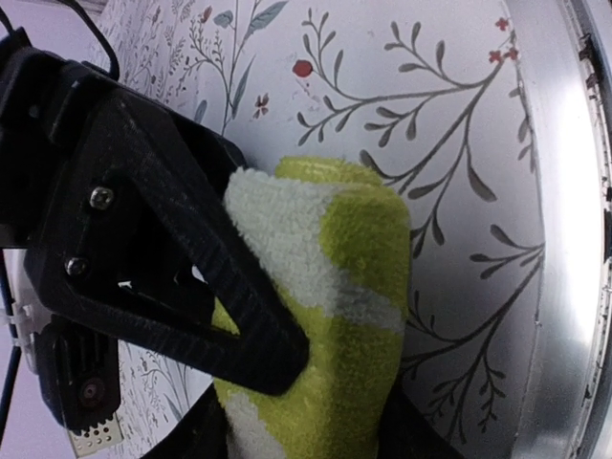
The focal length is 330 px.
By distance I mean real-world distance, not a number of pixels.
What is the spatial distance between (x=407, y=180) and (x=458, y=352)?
5.1 cm

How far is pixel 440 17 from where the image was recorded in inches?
3.10

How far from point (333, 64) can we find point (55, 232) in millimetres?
104

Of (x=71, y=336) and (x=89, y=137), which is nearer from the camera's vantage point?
(x=89, y=137)

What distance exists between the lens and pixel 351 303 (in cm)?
6.3

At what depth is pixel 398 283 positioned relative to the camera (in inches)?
2.64

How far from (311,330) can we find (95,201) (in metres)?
0.060

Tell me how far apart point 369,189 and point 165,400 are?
240mm

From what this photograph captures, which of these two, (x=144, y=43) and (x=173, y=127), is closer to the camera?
(x=173, y=127)

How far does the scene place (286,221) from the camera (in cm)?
6.6

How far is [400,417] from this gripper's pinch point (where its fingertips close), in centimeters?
3.5

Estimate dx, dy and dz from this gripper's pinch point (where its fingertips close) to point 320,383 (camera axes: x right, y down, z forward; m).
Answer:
(0.003, -0.018, -0.030)

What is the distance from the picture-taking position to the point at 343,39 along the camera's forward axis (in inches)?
4.05

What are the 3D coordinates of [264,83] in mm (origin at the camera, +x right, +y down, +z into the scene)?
(-17, -61, 131)

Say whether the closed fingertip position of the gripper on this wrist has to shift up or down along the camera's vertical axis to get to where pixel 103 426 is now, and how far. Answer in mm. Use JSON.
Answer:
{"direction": "down", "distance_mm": 234}

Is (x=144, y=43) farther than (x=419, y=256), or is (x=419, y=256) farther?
(x=144, y=43)

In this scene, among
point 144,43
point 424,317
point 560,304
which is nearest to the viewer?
point 560,304

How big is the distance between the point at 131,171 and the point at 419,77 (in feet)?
0.269

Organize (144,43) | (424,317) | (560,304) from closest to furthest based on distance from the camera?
(560,304), (424,317), (144,43)

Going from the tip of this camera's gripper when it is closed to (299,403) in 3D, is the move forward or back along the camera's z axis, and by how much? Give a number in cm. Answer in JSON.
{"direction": "back", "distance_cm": 2.8}

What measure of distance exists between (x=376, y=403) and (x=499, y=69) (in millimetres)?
91

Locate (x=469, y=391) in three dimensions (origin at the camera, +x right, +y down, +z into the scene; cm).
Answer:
(4.6, 4.7, 7.5)

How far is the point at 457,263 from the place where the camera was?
0.080 meters

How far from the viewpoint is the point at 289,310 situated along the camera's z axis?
0.067 m

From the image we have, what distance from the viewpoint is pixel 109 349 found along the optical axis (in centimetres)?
12.1

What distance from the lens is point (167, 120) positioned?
75 mm

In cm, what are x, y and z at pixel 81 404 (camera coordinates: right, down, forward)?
(-9.6, 7.8, 10.4)
